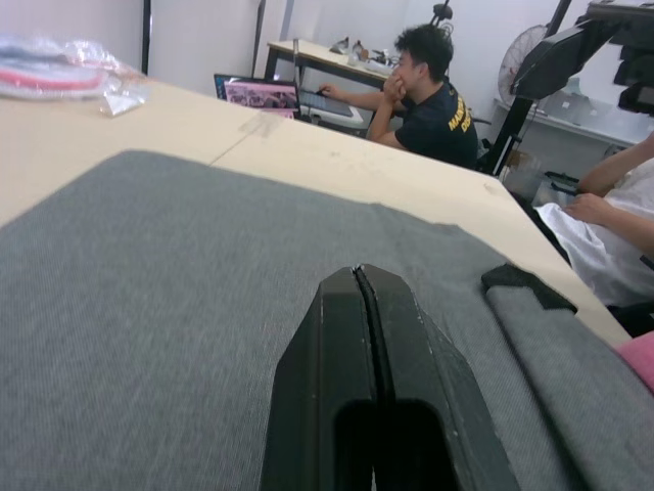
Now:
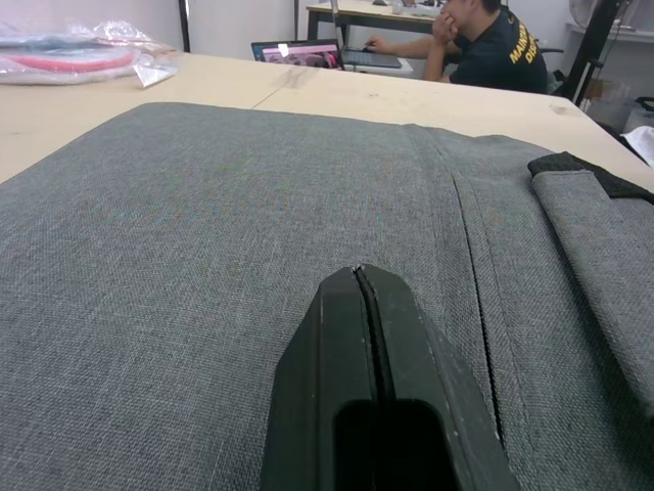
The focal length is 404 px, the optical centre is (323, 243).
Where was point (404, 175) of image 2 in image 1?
hidden
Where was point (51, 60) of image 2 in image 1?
[13, 73]
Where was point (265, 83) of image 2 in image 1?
[234, 127]
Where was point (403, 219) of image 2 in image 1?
hidden
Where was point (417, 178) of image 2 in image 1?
hidden
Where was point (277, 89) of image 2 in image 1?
[246, 136]
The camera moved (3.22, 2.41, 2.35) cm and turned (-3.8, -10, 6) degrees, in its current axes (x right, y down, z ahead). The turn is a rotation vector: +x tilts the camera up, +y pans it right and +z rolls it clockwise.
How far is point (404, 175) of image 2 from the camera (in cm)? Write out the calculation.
Match in image 1: hidden, so can't triangulate
Depth: about 17.8 cm
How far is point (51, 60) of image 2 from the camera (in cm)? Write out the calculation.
Match in image 1: (13, 73)
Lens distortion: small
Without the rotation = (13, 73) rotated by (3.8, 10, -6) degrees = (91, 89)
Parallax in x = 91 - 51 = 40 px
Pixels from centre = 91 - 323 = -232 px
Depth = (focal length * move right - pixels from centre * move ahead) / parallax = (404 * 3.22 - (-232) * 2.35) / 40 = (1300.88 - (-545.2)) / 40 = 1846.08 / 40 = 46.2 cm
